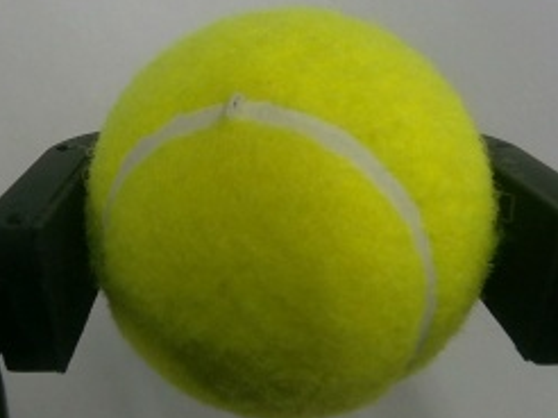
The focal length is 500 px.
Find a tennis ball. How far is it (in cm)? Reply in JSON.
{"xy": [291, 207], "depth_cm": 6.3}
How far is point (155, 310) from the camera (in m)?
0.071
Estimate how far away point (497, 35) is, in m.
0.161
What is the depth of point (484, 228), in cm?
7.5
